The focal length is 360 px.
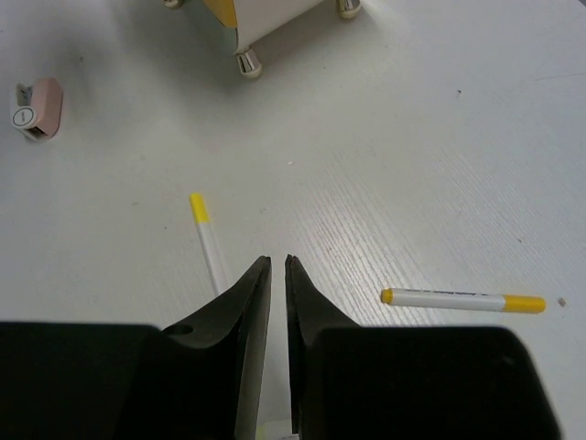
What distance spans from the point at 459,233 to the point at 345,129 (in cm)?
14.1

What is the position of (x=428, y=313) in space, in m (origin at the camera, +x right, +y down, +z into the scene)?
(0.109, 0.071, 0.286)

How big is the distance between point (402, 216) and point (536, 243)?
11.1 centimetres

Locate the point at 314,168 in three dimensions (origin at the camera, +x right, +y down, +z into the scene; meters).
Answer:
(0.020, -0.053, 0.335)

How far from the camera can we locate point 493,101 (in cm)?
34.2

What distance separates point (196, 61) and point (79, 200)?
189mm

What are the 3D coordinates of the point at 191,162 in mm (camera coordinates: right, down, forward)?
(-99, -61, 349)

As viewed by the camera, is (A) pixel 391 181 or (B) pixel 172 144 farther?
(B) pixel 172 144

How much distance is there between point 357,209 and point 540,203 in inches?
6.21

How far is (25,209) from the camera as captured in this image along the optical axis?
0.349m

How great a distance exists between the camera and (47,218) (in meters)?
0.344

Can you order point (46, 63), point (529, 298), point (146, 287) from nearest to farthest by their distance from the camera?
point (529, 298), point (146, 287), point (46, 63)

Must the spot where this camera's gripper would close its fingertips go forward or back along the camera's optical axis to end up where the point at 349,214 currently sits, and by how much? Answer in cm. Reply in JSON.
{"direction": "forward", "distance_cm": 16.9}

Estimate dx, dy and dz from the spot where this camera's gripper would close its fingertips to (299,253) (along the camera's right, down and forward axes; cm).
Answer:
(1.2, 0.8, 16.2)

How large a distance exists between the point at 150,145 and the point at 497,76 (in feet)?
1.155

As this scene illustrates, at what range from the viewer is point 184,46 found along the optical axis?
395mm

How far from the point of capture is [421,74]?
35.8 cm

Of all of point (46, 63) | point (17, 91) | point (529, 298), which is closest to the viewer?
point (529, 298)

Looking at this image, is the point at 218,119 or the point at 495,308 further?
the point at 218,119

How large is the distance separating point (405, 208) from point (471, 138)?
0.095 meters

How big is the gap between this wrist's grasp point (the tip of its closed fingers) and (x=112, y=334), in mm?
117

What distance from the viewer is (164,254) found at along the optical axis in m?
0.321

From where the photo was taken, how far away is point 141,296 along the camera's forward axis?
12.25 inches

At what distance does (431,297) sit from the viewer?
0.939 feet

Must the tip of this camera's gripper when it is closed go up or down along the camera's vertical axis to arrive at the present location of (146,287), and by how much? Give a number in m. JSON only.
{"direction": "down", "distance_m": 0.038}

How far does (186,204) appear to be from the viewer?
1.099ft

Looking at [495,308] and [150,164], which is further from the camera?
[150,164]
